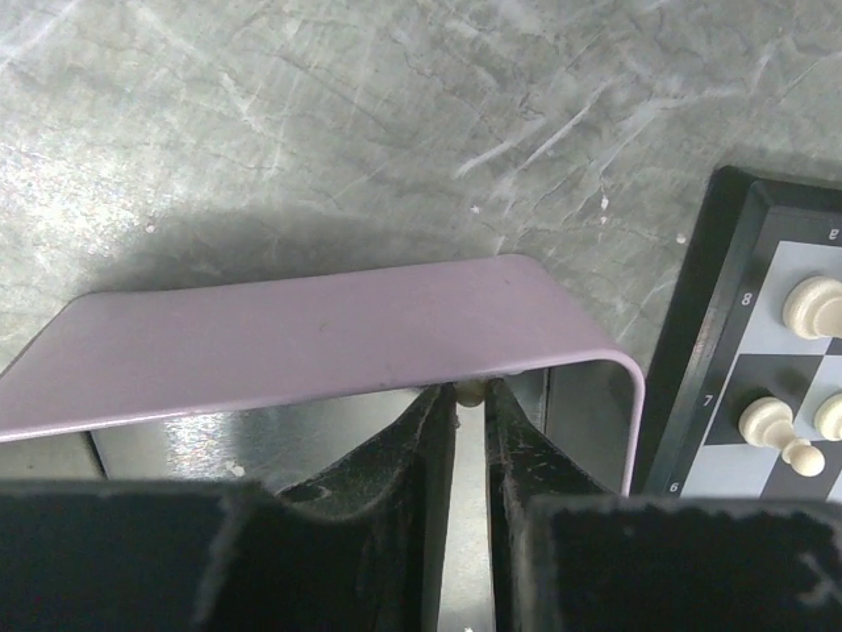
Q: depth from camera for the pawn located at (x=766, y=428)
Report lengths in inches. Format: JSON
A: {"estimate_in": 6.4}
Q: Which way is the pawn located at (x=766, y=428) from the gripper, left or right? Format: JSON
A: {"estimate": "right"}
